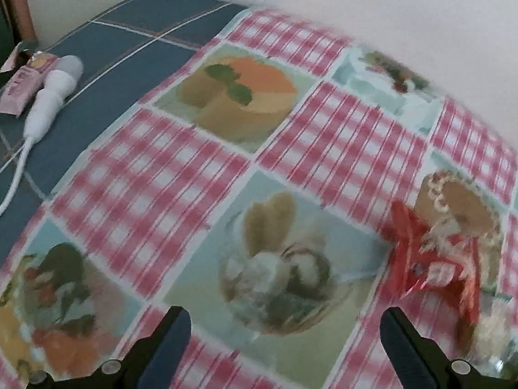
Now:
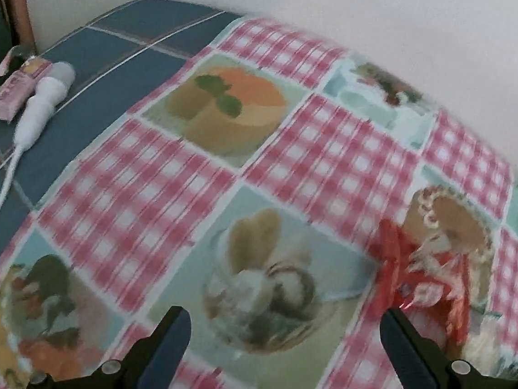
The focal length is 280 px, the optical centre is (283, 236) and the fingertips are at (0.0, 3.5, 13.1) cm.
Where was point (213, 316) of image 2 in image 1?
[231, 299]
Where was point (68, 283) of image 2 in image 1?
[83, 270]
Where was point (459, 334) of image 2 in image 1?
[471, 315]
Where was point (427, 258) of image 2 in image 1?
[439, 238]
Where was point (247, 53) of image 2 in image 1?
[255, 42]
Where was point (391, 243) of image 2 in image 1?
[403, 225]
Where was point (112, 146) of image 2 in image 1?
[124, 135]
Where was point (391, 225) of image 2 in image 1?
[403, 208]
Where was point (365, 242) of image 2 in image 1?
[377, 224]
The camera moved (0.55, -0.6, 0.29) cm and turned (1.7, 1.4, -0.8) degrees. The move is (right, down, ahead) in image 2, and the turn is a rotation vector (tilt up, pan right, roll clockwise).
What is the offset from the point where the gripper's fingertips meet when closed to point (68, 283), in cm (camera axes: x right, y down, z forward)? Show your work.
Same point in image 1: (83, 270)
Lens distortion: too large to triangulate
Depth ≈ 14.6 cm
Right of the camera ≈ -14.5 cm
Down from the camera ≈ 3.1 cm
From the fingertips = (right, down, depth) − fingertips = (-14.5, 3.1, 14.6) − (0.0, 3.5, 13.1) = (-14.5, -0.4, 1.5) cm
Between the fingers? no
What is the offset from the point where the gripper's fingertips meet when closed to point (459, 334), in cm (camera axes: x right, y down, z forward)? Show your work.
Same point in image 1: (471, 315)
Lens distortion: too large to triangulate
Depth ≈ 15.7 cm
Right of the camera ≈ 12.1 cm
Down from the camera ≈ 6.8 cm
From the fingertips = (right, down, depth) − fingertips = (12.1, 6.8, 15.7) − (0.0, 3.5, 13.1) = (12.1, 3.3, 2.6) cm
Between the fingers? no
